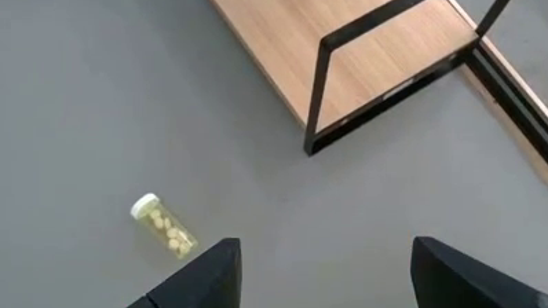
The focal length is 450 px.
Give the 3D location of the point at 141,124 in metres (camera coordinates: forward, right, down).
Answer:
(0.448, -0.129, -0.028)

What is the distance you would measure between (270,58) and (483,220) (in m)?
0.251

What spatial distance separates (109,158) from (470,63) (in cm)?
37.7

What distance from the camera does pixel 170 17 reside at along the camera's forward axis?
49.6cm

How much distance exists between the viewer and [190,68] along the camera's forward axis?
472mm

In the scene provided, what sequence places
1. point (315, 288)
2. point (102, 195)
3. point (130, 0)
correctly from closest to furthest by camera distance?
point (315, 288) < point (102, 195) < point (130, 0)

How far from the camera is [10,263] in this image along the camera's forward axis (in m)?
0.399

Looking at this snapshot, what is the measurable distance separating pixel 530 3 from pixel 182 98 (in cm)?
155.4

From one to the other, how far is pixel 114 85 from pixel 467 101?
35.9cm

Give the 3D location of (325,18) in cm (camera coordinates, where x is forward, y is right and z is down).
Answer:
(44.1, 5.0, -13.0)

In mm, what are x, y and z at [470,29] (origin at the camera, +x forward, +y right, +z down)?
(436, 191, -121)

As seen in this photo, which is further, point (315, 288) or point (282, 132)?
point (282, 132)

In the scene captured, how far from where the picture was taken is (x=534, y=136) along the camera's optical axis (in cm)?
43.4

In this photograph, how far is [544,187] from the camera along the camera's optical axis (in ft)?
1.386

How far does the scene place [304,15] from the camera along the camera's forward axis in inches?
17.41

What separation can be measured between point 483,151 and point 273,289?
0.246m

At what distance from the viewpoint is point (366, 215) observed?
0.413 meters

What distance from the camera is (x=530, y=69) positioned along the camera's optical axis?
1.458 metres

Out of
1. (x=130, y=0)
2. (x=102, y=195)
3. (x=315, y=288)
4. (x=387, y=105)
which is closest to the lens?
(x=315, y=288)

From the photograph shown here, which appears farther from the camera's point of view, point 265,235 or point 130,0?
point 130,0

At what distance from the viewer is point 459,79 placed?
467 millimetres

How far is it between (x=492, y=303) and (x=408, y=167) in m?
0.375

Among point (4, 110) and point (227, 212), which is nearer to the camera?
point (227, 212)
